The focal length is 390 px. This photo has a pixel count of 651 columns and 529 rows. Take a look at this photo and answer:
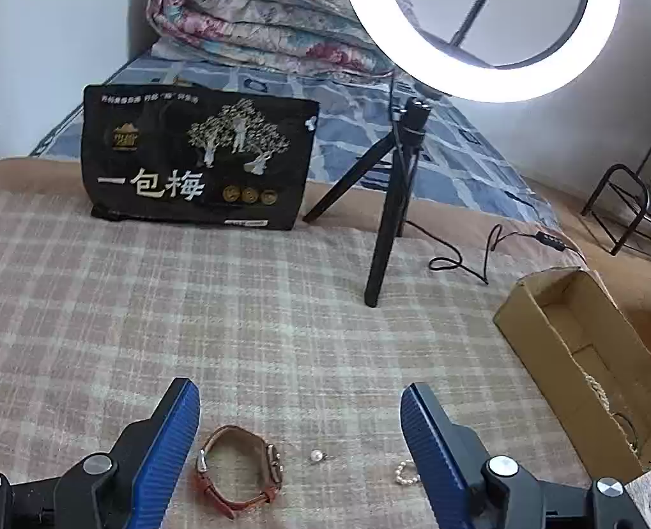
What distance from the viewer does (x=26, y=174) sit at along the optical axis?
0.38 m

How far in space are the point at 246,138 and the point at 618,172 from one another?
83.78 inches

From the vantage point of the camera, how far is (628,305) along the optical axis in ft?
4.14

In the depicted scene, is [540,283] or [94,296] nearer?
[94,296]

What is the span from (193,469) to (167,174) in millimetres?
274

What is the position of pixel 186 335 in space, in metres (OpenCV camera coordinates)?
(-0.113, 0.057, 0.304)

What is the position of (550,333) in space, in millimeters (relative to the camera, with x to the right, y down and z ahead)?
(227, 65, 345)

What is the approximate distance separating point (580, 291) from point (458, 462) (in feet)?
1.66

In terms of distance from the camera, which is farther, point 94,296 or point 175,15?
point 175,15

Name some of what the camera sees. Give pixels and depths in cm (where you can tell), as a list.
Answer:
- brown leather watch (240, 472): 23.6 cm
- small pearl bracelet (406, 472)
- small pearl earring (317, 456): 25.9 cm
- black snack bag (197, 158): 36.4 cm
- black tripod (389, 203): 37.3 cm

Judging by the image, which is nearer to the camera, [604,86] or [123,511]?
[123,511]

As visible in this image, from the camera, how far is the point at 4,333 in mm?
242

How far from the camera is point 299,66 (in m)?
0.97

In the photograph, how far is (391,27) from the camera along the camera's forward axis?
26.8cm

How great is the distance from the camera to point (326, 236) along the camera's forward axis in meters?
0.45

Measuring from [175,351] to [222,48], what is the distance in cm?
88.0

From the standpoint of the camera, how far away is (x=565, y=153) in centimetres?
176.7

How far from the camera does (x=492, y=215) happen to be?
0.62 meters
